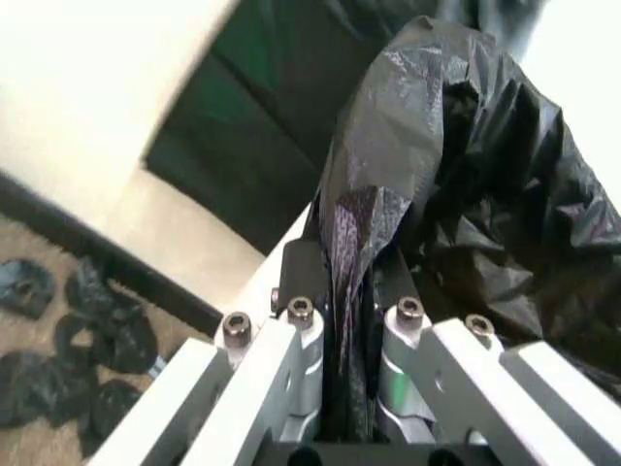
The direct distance between the garbage bag at column 388, row 175 and the spot at pixel column 188, row 113 works out to 24.9 centimeters.
Measured from the camera, the garbage bag at column 388, row 175 is 10.2 centimeters away.
Comparing how far the spot at pixel column 292, row 102 and the spot at pixel column 160, row 232 are from the camera, the nearer is the spot at pixel column 292, row 102.
